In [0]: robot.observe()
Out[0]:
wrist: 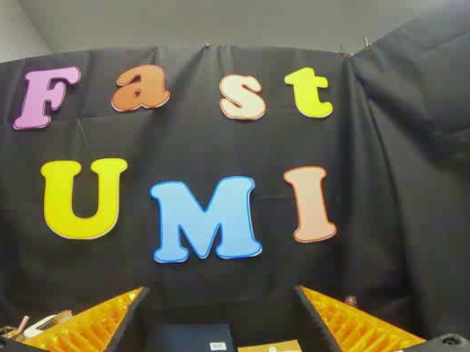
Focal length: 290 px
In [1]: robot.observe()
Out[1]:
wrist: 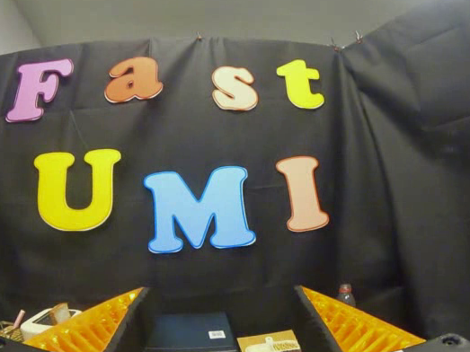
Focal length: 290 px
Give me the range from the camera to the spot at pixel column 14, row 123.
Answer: 88 centimetres
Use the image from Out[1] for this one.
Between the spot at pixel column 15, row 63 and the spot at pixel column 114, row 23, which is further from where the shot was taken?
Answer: the spot at pixel column 114, row 23
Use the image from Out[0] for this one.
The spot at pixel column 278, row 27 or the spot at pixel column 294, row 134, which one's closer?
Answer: the spot at pixel column 294, row 134
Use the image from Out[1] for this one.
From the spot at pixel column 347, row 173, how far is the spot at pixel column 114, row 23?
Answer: 240 centimetres
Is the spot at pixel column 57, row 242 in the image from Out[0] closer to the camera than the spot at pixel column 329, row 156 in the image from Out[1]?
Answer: yes
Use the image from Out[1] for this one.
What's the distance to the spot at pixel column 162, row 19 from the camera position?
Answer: 211 centimetres
